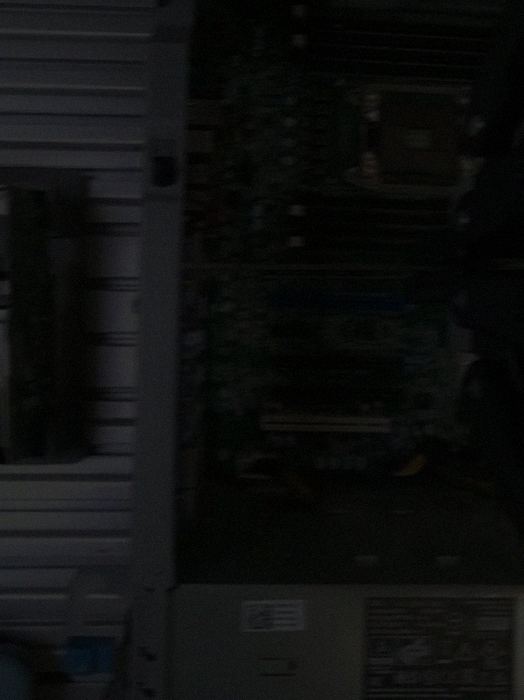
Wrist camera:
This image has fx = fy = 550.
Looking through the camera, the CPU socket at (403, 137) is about 14.5 inches away.
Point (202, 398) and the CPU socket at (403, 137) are 8.9 inches apart.
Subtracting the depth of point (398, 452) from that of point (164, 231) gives -6.4 inches.
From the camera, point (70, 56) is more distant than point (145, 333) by 6.2 inches.
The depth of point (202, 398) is 14.2 inches.
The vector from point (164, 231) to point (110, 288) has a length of 7.1 inches.
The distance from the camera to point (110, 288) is 15.2 inches.
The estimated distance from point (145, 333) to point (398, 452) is 8.9 inches.
